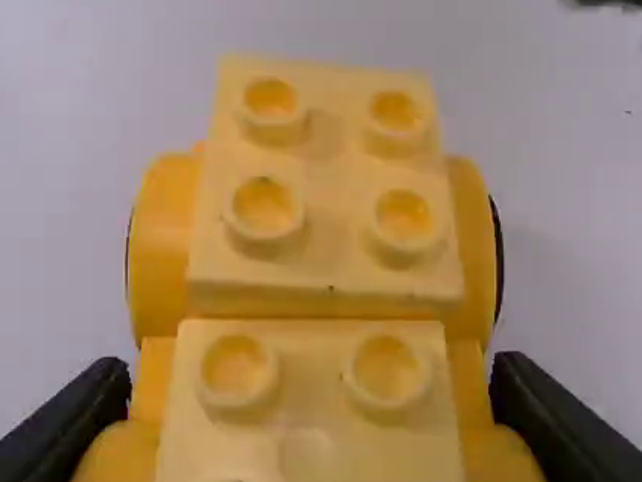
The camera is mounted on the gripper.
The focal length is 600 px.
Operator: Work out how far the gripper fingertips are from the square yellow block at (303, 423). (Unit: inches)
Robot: 1.3 in
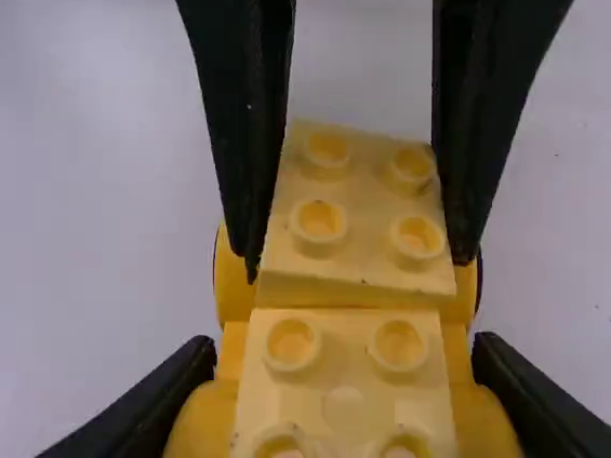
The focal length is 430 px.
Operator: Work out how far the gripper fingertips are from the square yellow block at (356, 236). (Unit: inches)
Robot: 1.5 in
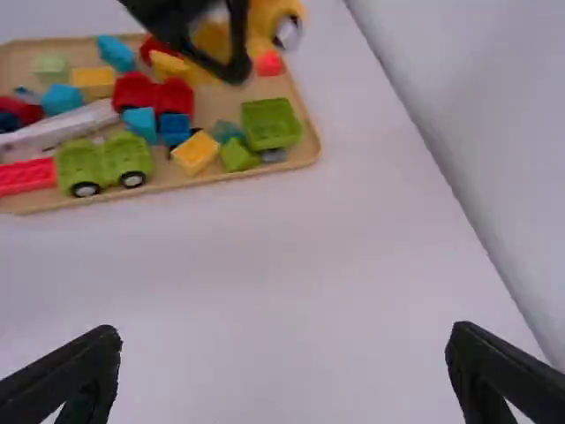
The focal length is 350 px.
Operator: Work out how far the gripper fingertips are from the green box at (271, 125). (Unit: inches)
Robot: 14.5 in
